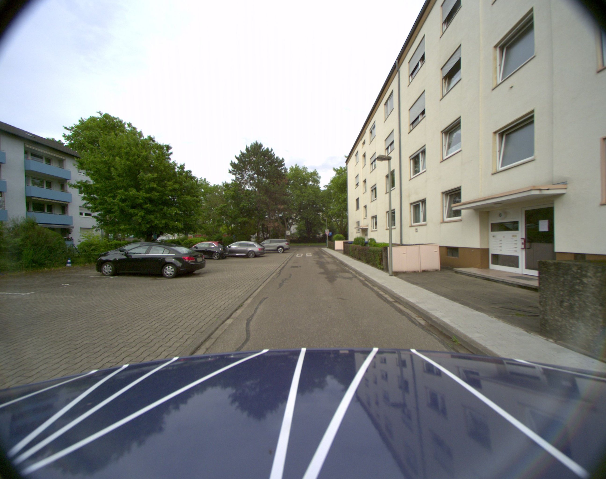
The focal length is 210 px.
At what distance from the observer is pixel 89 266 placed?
12.8 meters

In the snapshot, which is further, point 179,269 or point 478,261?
point 179,269

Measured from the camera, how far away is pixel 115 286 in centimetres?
810

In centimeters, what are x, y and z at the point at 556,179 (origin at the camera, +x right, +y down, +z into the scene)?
(616, -151, 520)

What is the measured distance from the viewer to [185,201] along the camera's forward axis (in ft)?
58.6

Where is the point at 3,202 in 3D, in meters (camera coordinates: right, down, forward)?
(-28.79, -3.80, 20.39)

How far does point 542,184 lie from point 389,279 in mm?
4817

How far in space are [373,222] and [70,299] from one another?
19.7 metres

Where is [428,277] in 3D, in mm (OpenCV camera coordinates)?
(4724, 1343, 8062)

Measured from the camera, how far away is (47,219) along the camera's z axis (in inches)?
925

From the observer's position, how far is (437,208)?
392 inches

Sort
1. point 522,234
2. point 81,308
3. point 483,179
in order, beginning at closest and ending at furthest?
point 81,308 → point 522,234 → point 483,179

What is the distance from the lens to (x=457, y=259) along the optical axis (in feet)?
30.1

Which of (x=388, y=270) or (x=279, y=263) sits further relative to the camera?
(x=279, y=263)

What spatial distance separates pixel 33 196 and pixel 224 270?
87.9ft

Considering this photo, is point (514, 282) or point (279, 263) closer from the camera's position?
point (514, 282)

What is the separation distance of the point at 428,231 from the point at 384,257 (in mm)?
3679

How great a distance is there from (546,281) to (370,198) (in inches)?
728

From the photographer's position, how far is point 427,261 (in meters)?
8.47

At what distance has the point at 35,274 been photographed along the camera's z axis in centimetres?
985

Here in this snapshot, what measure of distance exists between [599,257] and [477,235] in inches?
126

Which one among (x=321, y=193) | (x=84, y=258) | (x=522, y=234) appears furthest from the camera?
(x=321, y=193)

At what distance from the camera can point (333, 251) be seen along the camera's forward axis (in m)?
25.1
